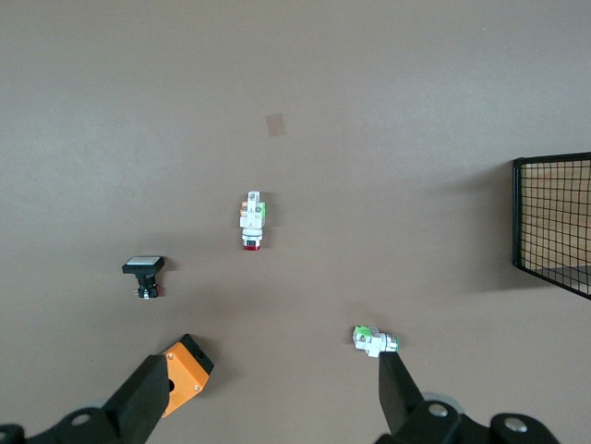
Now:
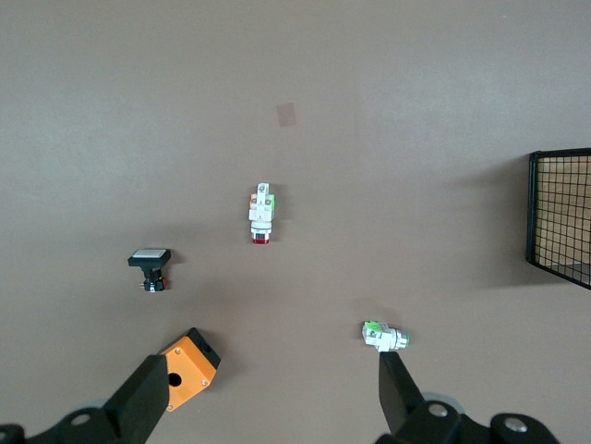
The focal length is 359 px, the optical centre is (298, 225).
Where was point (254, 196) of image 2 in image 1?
[245, 204]
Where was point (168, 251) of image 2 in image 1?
[162, 258]
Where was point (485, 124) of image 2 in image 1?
[469, 132]
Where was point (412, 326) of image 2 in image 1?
[402, 331]
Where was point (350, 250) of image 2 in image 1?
[340, 255]
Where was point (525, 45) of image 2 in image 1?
[505, 56]
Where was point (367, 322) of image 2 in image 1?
[357, 327]
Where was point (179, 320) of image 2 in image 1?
[173, 326]
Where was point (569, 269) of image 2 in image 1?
[553, 273]
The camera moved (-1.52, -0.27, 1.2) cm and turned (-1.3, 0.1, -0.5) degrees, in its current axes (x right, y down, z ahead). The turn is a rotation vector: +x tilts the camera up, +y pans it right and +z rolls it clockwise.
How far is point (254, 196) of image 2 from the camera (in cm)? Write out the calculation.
In image 1: (245, 204)
Lens distortion: small
Without the rotation = (245, 204) rotated by (1.3, -0.1, 0.5) degrees = (244, 195)
Shift in x = 244 - 254 = -10 px
Pixels from centre = 244 - 298 = -54 px
Depth = (focal length * move right - pixels from centre * move ahead) / shift = (359 * (-1.52) - (-54) * 1.2) / (-10) = (-545.68 - (-64.8)) / (-10) = -480.88 / (-10) = 48.1 cm
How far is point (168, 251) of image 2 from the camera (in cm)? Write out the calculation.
In image 1: (162, 258)
Lens distortion: small
Without the rotation = (162, 258) rotated by (1.3, -0.1, 0.5) degrees = (161, 249)
Shift in x = 161 - 168 = -7 px, too small to triangulate
Depth by eye ≈ 52.5 cm
